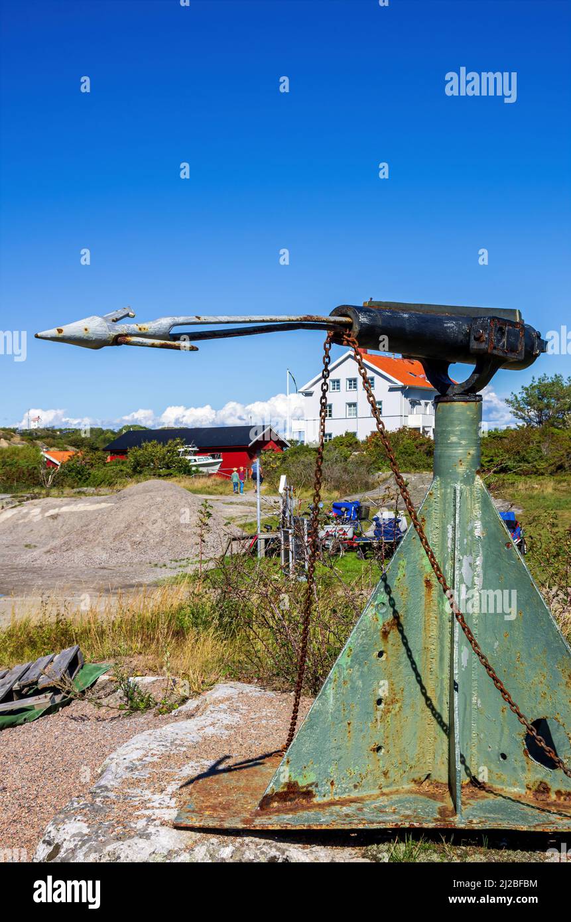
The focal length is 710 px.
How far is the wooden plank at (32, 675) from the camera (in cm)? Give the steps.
Endpoints: (52, 653), (20, 691)
True span ≈ 37.2 cm
Span in the image = √((52 − 20)² + (691 − 653)²) = 50 px
Distance = focal length × true span ÷ span in the image = 710 × 37.2 ÷ 50 = 528.2 cm
